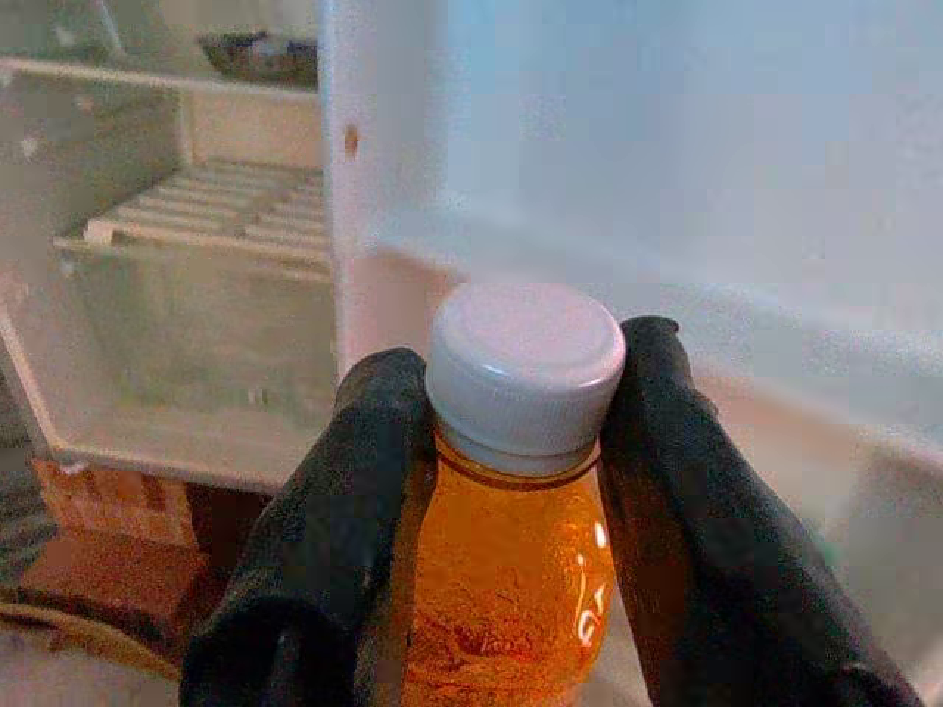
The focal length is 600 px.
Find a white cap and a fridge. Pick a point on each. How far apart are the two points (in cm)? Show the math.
White cap: at (528, 354), depth ≈ 7.8 cm
Fridge: at (715, 165), depth ≈ 24.8 cm
Gap in the image plane ≈ 12.3 cm
Depth gap = 24.8 − 7.8 = 17.0 cm
Total distance = √(gap in the image plane² + depth gap²) = √(12.3² + 17.0²) = 21.0 cm
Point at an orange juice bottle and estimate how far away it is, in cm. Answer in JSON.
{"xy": [516, 581], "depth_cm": 10.0}
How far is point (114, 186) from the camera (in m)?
0.684
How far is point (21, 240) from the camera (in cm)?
58.3
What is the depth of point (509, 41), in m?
0.279
